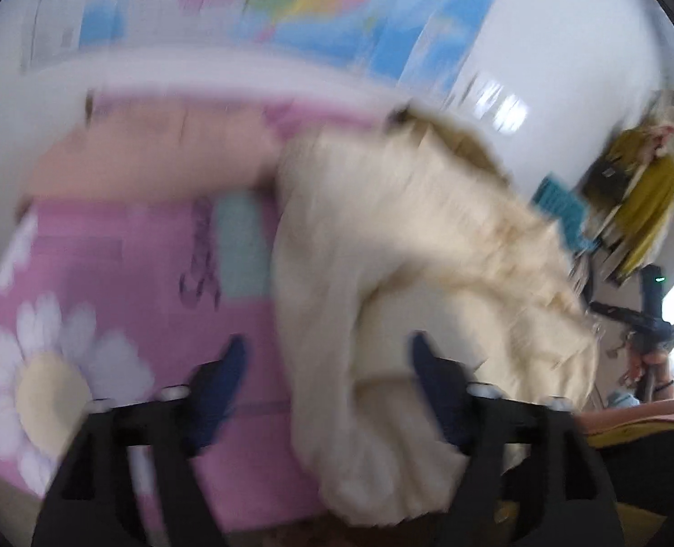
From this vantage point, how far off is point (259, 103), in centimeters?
40.3 cm
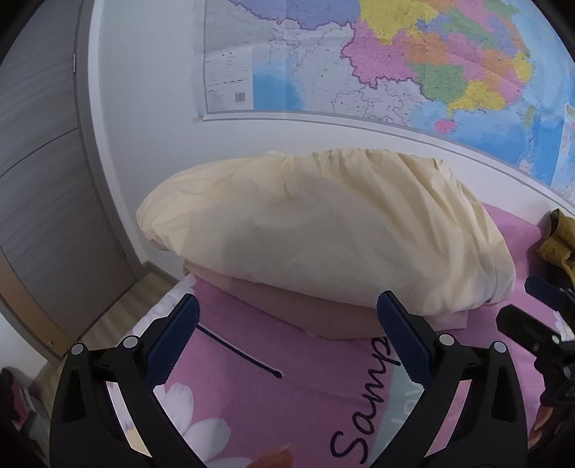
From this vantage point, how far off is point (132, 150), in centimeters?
60.0 cm
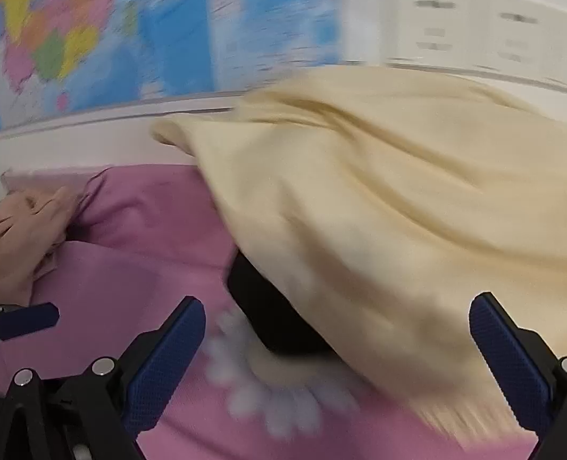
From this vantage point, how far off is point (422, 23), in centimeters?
24.7 cm
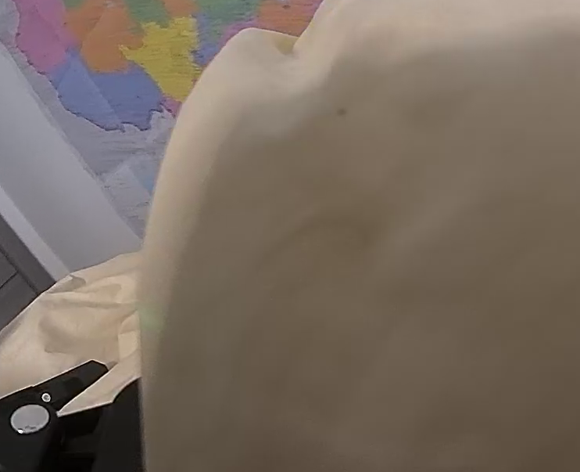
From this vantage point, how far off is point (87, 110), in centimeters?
71.4 cm
